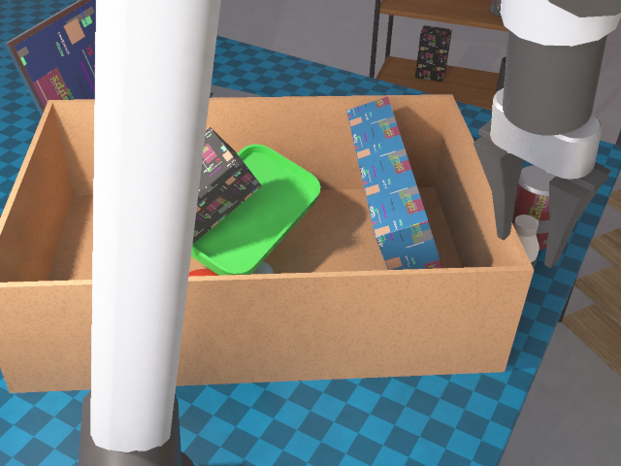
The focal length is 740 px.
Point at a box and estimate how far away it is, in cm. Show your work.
Pixel: (391, 189)
Opposite edges: (366, 197), (415, 182)
Size in pixels = sqrt((415 - 366)^2 + (197 - 182)^2) = 51 px
Real size ≈ 6.3 cm
Depth = focal length * real size / size in pixels = 740 * 6.3 / 51 = 91.4 cm
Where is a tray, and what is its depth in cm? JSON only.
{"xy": [258, 215], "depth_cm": 100.7}
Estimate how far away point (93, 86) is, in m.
1.307
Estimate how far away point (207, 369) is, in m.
0.873
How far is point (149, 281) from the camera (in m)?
0.523
